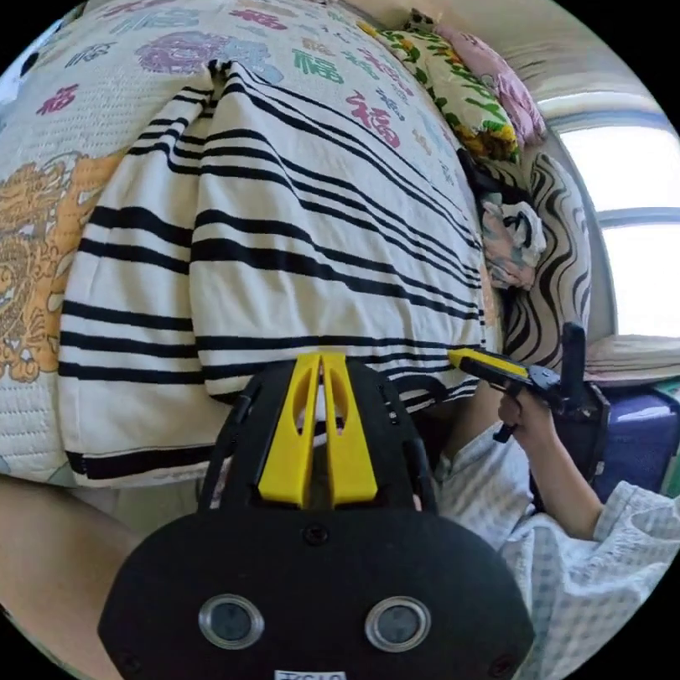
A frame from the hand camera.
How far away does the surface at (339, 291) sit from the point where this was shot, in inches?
Roughly 7.7 in.
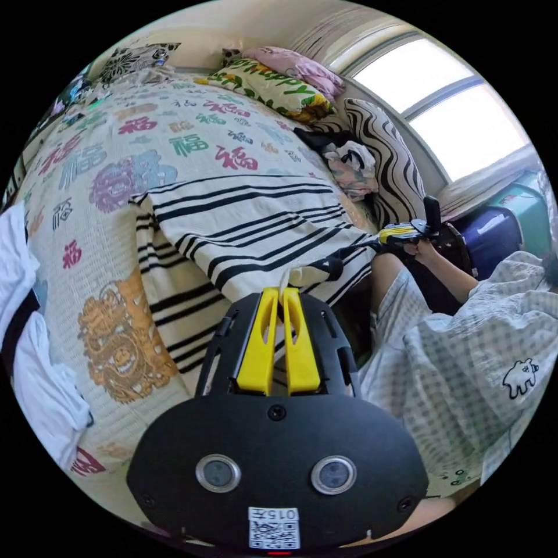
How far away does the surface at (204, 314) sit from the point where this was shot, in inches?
Roughly 9.3 in.
